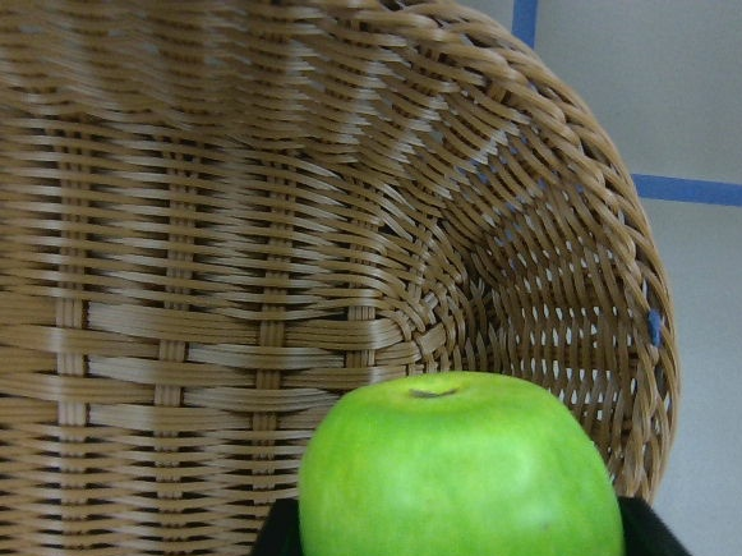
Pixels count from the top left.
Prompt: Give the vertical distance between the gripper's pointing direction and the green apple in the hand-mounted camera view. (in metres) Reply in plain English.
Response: The vertical component of the green apple's offset from the gripper axis, in the wrist image, is 0.019 m up.

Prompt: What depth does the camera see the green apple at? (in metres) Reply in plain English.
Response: In this image, the depth of the green apple is roughly 0.128 m.

